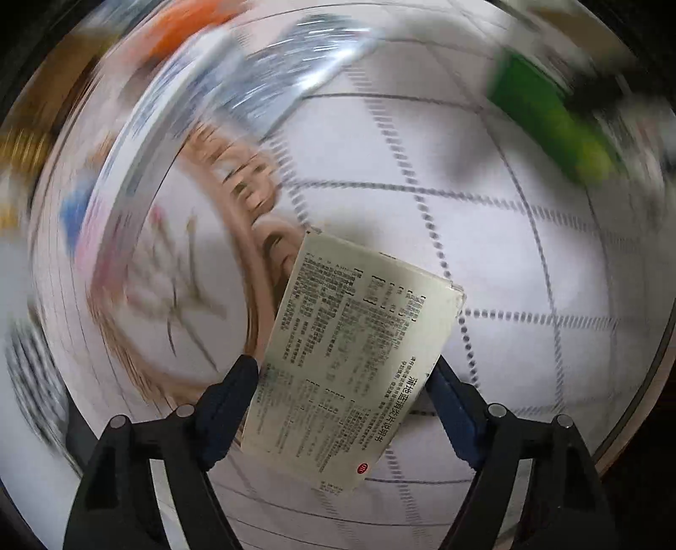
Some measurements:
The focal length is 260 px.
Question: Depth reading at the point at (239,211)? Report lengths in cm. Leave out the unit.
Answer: 13.9

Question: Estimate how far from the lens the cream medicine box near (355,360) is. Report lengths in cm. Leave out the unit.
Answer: 8.7

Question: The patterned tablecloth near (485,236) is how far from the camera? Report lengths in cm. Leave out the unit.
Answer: 11.5

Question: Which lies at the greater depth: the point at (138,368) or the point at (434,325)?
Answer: point at (138,368)

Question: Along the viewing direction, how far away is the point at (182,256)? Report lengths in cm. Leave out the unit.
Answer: 14.9

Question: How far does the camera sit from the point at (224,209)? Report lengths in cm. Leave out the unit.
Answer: 14.1

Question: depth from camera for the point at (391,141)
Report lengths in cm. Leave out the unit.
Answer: 12.1

